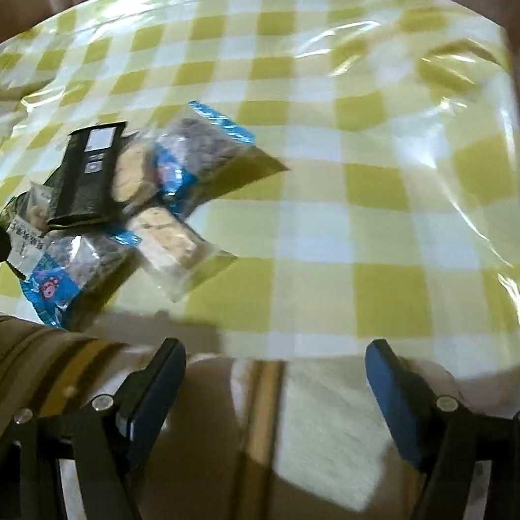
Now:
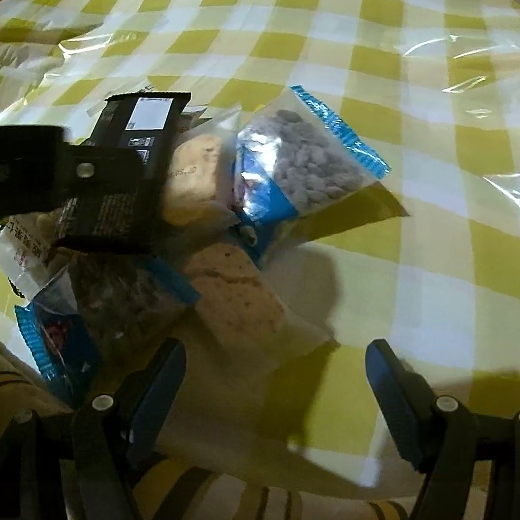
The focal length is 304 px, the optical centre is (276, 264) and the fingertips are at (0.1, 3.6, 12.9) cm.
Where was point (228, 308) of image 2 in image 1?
[157, 244]
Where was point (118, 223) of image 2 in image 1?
[87, 204]
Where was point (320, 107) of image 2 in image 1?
[209, 111]
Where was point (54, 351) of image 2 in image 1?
[48, 300]
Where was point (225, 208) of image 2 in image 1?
[152, 185]
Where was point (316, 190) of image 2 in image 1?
[208, 162]
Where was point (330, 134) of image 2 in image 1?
[216, 126]
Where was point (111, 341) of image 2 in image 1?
[86, 279]
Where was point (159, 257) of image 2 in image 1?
[113, 221]
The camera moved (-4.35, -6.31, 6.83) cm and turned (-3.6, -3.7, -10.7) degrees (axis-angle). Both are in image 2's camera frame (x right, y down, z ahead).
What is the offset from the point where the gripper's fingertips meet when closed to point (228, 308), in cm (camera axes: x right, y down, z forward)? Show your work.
In image 1: (157, 244)
Lens distortion: small
With the camera's turn undone = (157, 244) rotated by (3.6, 3.7, 10.7) degrees = (186, 206)
Disparity in y = 206 − 308 = -102 px
Pixels from centre = 206 − 264 = -58 px
Depth = (focal length × move down − pixels from centre × move ahead) ÷ disparity = (304 × (-6.31) − (-58) × 6.83) ÷ (-102) = (-1918.24 − (-396.14)) ÷ (-102) = -1522.1 ÷ (-102) = 14.9 cm
Right of the camera = (x − centre x) × depth ÷ focal length = (228 − 276) × 14.9 ÷ 304 = -2.4 cm
Down from the camera = (y − centre y) × depth ÷ focal length = (308 − 264) × 14.9 ÷ 304 = 2.2 cm
Offset = (right, down, depth) − fingertips = (-2.4, 2.2, 14.9) − (0.1, 3.6, 12.9) = (-2.5, -1.4, 2.0) cm
If I closed now, would that point be between the fingertips? no
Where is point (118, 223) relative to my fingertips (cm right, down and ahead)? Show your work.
In image 1: (87, 204)
Lens distortion: too large to triangulate
Estimated depth ≈ 13.1 cm
Right of the camera ≈ -7.6 cm
Down from the camera ≈ -2.0 cm
Offset = (right, down, depth) − fingertips = (-7.6, -2.0, 13.1) − (0.1, 3.6, 12.9) = (-7.7, -5.6, 0.2) cm
If I closed now, would that point be between the fingertips? no
